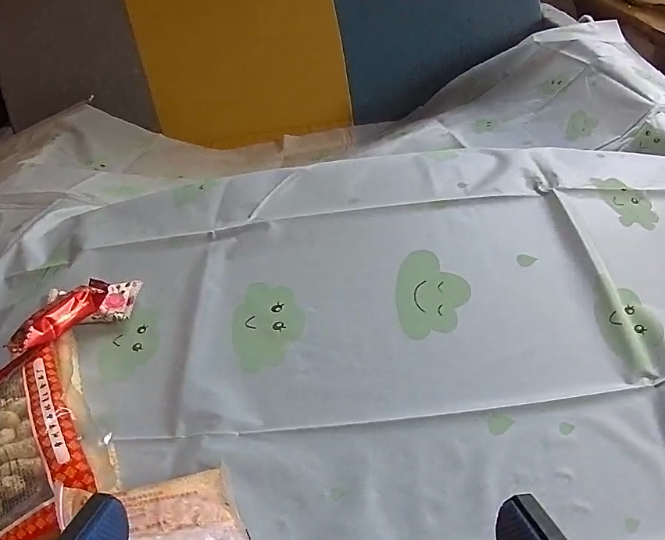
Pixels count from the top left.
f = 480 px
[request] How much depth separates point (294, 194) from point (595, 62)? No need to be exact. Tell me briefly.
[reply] Looks like 205 millimetres.
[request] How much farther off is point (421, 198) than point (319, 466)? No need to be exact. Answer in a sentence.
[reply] Depth difference is 135 millimetres.
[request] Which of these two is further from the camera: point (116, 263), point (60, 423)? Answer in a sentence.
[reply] Point (116, 263) lies farther out.
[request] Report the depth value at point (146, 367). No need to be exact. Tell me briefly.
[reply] 271 millimetres or so.
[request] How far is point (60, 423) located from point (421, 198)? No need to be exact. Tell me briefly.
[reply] Approximately 277 millimetres.
